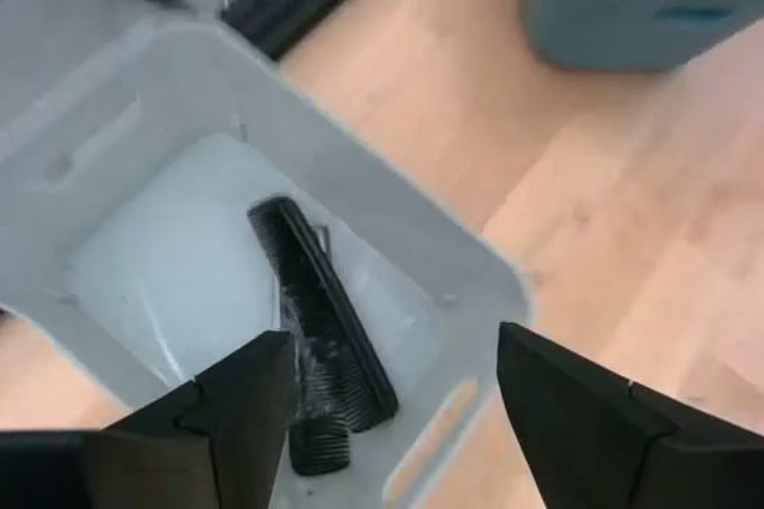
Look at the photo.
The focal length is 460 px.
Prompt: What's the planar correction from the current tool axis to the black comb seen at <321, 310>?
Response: 25 millimeters left and 45 millimeters down.

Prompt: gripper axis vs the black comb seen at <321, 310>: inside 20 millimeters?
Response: Nope.

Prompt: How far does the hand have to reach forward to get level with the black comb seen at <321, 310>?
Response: 107 millimeters.

